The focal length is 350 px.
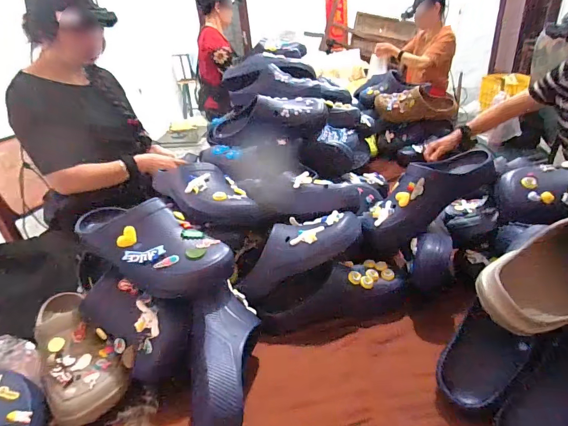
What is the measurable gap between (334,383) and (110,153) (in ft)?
3.667

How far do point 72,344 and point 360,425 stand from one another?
1.432 feet

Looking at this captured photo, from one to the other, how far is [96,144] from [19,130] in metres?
0.201

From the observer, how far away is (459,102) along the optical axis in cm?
219.9

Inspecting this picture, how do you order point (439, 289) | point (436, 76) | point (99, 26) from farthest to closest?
1. point (436, 76)
2. point (99, 26)
3. point (439, 289)

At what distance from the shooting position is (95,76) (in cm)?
118.2

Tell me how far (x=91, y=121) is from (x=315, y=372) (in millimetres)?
1108

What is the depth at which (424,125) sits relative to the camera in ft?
3.804

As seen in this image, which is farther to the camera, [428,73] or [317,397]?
[428,73]

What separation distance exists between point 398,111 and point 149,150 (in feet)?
2.951

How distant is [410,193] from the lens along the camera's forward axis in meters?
0.624

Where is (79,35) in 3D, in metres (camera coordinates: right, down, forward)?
(-0.588, -0.516, 1.083)

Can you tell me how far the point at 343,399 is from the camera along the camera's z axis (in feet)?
1.643

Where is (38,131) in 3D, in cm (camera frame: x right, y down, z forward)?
(-75.3, -25.1, 116.3)

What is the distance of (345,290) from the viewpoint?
0.601 m

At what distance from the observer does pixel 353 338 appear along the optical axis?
0.584 m

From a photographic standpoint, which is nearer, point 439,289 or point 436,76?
point 439,289

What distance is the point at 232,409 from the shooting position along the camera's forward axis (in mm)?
437

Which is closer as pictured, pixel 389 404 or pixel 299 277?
pixel 389 404

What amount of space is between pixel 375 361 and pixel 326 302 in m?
0.122

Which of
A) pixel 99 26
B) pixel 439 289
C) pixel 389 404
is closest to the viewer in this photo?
pixel 389 404

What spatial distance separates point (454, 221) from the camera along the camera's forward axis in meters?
0.707

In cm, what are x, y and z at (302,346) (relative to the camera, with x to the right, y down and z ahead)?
(3.4, 22.6, 59.1)
